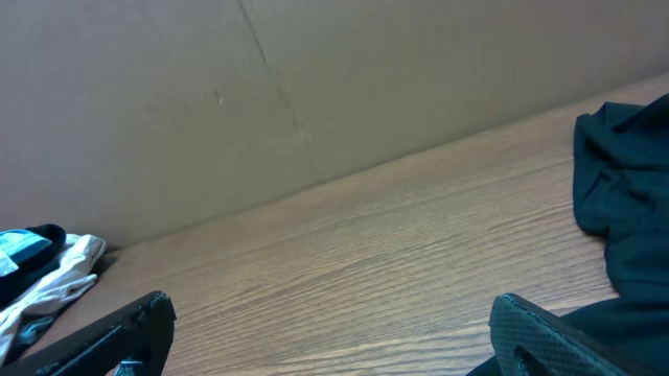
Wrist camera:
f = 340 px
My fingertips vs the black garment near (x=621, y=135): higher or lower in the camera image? lower
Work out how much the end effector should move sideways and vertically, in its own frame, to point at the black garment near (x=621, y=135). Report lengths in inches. right by 12.8 inches and down by 1.3 inches
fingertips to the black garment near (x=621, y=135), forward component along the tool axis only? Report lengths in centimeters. ~29.9 centimeters
